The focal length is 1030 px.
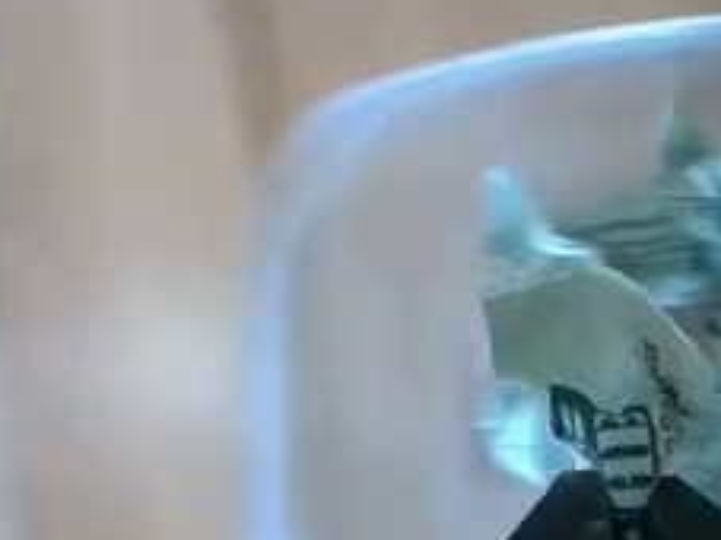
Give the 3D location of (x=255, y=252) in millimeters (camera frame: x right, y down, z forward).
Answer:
(-20, -3, 215)

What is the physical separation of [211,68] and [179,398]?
0.070m

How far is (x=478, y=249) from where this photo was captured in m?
0.179

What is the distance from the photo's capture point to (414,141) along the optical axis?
18.8cm

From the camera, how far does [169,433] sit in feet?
0.767

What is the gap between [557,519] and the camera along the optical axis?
3.51 inches

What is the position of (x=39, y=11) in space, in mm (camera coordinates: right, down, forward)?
(-73, -60, 259)

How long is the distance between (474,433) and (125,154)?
4.29 inches

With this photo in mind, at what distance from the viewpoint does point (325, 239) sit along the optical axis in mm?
203

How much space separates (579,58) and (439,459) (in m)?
0.074

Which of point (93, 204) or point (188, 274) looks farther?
point (93, 204)

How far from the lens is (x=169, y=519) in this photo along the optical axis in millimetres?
235

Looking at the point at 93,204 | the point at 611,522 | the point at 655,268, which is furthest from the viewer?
the point at 93,204

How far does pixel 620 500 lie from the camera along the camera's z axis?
9.5 cm

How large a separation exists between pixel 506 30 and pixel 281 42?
0.172ft

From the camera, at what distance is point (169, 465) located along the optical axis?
0.234m

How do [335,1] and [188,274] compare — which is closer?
[335,1]

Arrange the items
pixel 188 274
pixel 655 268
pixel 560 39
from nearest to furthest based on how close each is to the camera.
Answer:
pixel 655 268, pixel 560 39, pixel 188 274

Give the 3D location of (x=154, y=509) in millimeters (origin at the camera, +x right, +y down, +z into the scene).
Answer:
(-45, 54, 238)

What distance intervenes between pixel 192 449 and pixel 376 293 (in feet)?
0.205

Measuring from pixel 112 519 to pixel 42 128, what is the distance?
93 mm

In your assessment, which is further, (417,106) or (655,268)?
(417,106)

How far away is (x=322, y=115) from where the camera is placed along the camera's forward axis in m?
0.202
